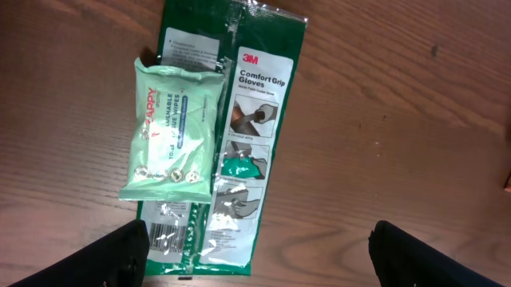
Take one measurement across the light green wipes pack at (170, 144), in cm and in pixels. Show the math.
True span ~ 12.4 cm
Endpoints: (164, 199), (180, 69)
Apparent span = sqrt((180 - 164)**2 + (199 - 69)**2) = 131 px
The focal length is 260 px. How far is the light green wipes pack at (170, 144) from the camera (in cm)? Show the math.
Depth = focal length * true span / apparent span = 260 * 12.4 / 131 = 24.6 cm
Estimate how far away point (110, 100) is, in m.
0.243
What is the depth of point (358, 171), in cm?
34.4
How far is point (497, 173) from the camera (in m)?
0.426
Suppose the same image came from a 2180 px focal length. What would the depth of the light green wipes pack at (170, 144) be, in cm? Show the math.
Depth = focal length * true span / apparent span = 2180 * 12.4 / 131 = 206.4 cm
